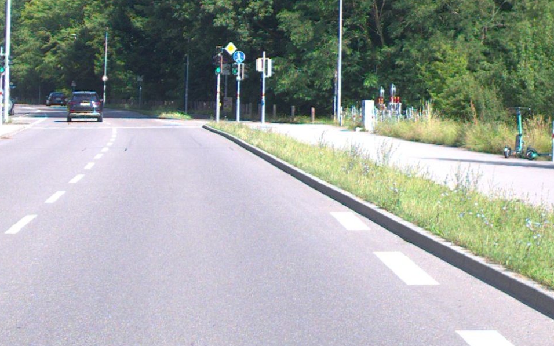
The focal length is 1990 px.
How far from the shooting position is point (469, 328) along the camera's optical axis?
1283cm

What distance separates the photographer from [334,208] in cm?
2507

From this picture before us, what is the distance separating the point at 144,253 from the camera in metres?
18.6

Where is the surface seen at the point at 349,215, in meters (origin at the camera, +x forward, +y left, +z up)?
(23.79, -0.86, -0.51)

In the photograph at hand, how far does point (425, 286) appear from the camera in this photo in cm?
1550

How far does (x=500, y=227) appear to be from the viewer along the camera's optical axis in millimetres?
19274

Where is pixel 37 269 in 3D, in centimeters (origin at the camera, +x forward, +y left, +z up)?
(1712, 206, -83)

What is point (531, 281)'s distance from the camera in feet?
48.3

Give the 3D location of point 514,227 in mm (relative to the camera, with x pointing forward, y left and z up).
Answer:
(19242, -2291, -523)

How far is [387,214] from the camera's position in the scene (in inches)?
921

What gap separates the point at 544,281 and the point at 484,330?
2103 millimetres

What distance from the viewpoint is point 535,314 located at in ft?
44.4

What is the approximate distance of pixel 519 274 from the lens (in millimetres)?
15332
